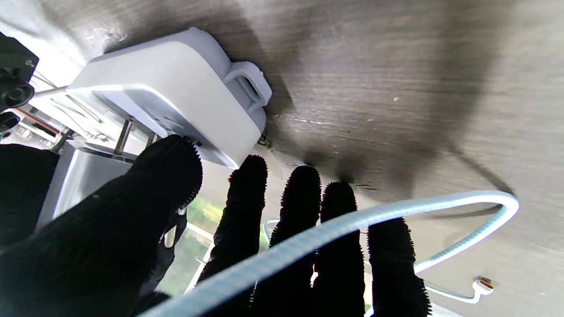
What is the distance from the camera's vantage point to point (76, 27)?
12.1 centimetres

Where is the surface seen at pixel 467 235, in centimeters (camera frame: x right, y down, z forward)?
(9.1, 3.2, 11.3)

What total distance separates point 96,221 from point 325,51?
6.9 cm

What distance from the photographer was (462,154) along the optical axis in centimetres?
7.1

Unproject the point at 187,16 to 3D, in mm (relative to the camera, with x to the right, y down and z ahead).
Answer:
(-28, -47, 75)

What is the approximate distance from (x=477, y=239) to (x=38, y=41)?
29.8 cm

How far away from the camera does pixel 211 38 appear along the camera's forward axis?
0.249 ft

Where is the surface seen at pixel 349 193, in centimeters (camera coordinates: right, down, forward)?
(3.7, 1.2, 12.1)

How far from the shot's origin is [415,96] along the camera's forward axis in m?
0.061

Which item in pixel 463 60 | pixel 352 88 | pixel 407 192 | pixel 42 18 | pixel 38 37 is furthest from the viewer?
pixel 38 37

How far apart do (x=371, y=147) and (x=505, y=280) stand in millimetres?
141

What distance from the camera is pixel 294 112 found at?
9.4 cm

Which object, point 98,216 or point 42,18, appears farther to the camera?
point 42,18

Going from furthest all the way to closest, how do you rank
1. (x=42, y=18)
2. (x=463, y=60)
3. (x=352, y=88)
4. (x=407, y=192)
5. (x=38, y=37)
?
1. (x=38, y=37)
2. (x=42, y=18)
3. (x=407, y=192)
4. (x=352, y=88)
5. (x=463, y=60)

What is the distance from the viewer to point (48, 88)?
1.001 feet

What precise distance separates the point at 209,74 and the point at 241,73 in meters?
0.010

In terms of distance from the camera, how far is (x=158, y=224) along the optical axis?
0.213ft

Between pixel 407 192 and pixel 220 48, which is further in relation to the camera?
pixel 407 192

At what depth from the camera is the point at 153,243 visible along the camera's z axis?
0.206 feet

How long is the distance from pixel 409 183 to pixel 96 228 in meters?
0.107

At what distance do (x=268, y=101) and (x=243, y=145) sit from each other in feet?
0.064

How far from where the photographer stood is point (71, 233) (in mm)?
52

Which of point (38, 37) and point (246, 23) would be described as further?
point (38, 37)
